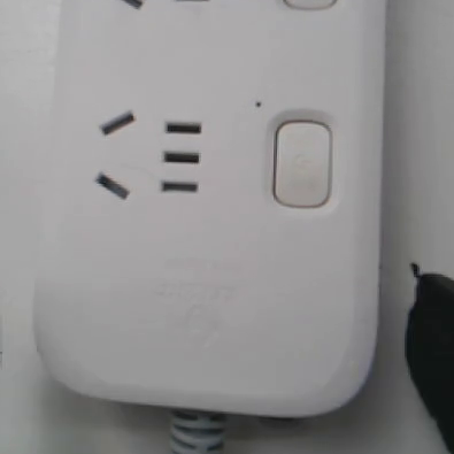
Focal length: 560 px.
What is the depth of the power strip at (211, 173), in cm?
11.5
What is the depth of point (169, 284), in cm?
11.2
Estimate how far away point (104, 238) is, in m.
0.115
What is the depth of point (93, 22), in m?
0.124
